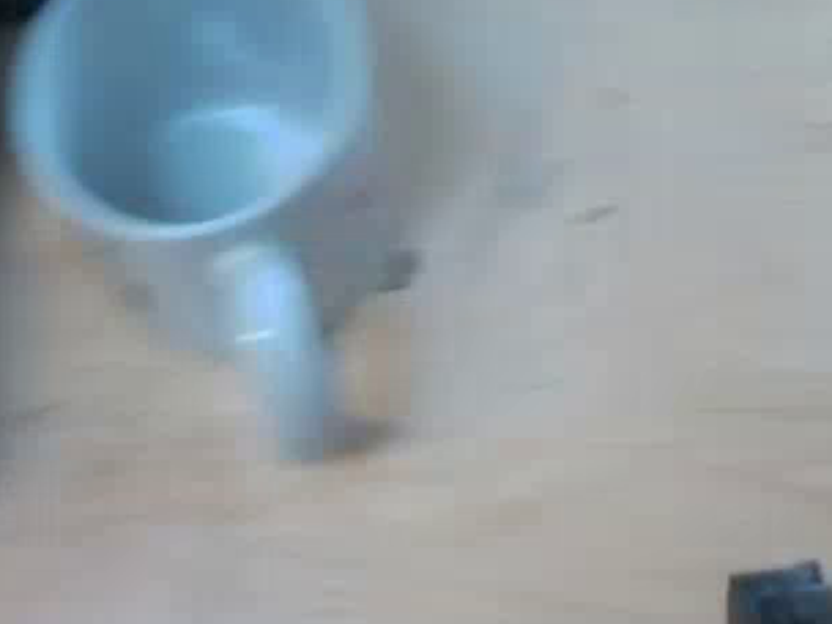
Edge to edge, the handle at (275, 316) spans 19mm.
